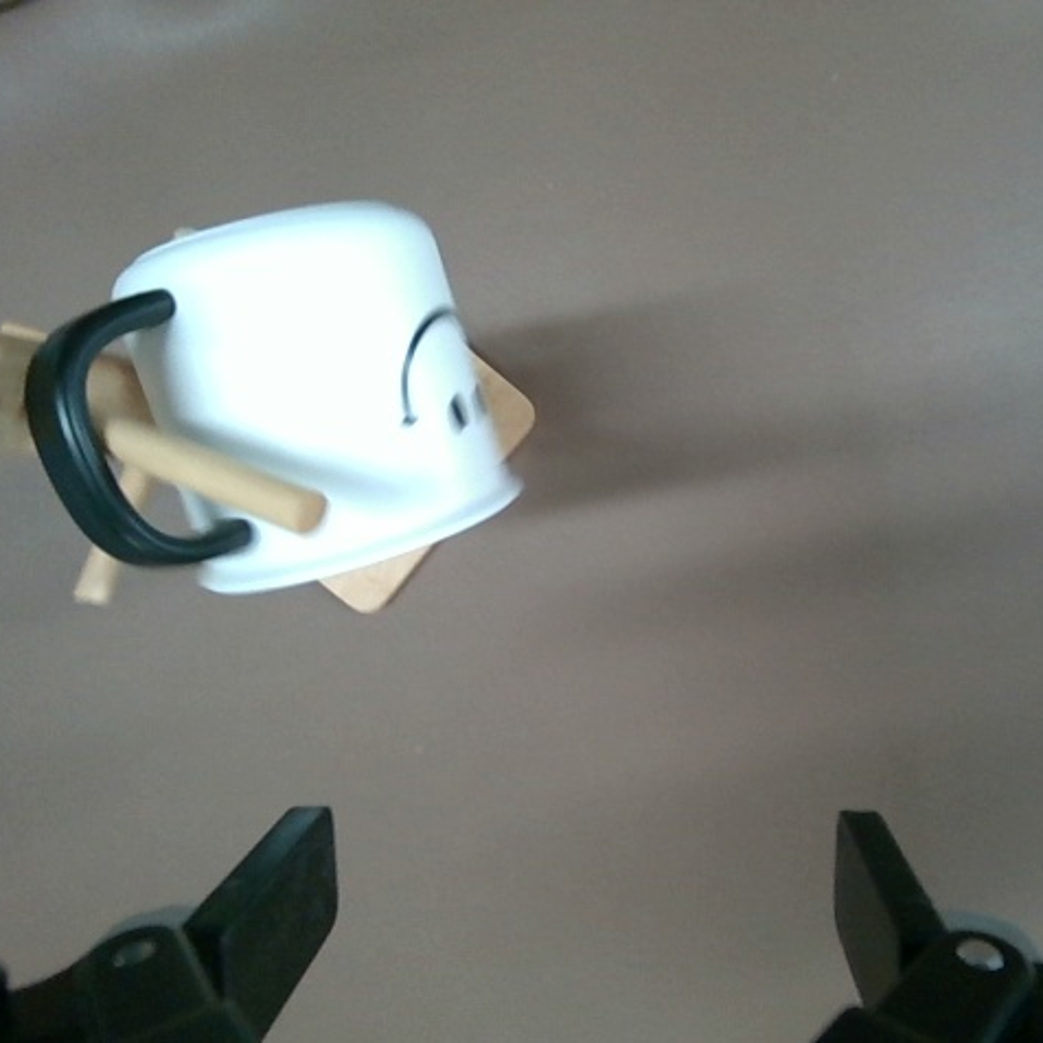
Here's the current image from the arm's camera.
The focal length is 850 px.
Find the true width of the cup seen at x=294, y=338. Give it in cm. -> 10.4 cm
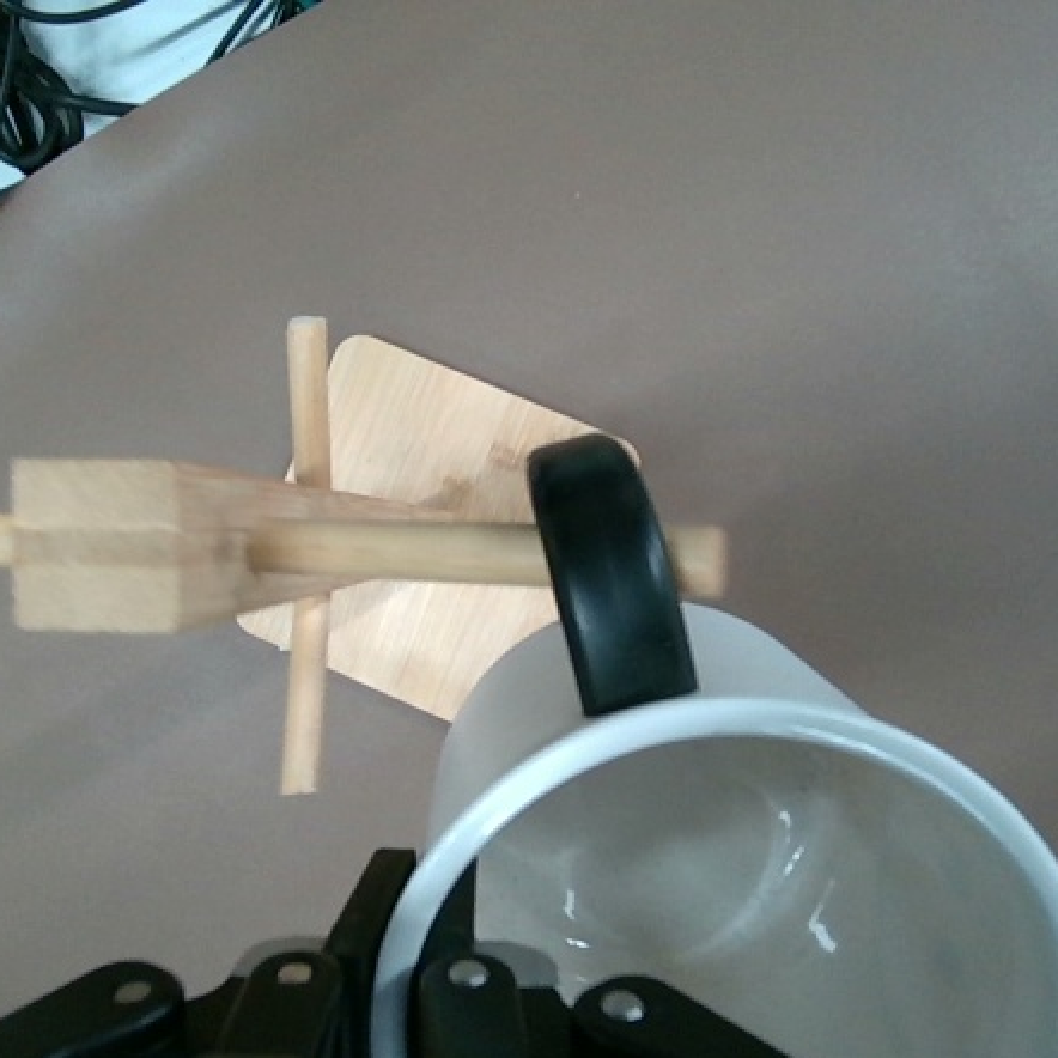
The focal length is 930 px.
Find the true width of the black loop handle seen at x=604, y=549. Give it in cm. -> 1.5 cm
